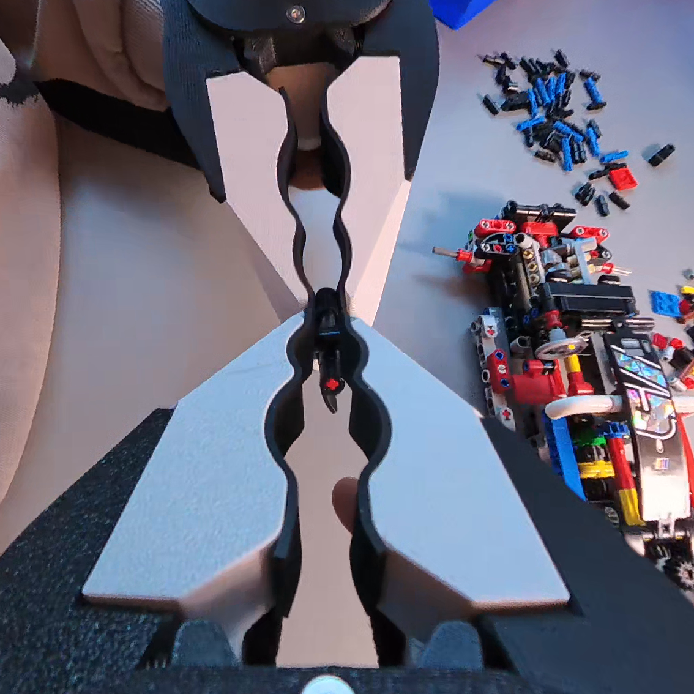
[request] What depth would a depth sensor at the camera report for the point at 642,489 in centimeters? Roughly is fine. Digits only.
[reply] 21
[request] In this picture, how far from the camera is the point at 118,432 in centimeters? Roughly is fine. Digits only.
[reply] 23
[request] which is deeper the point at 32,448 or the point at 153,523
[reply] point at 32,448
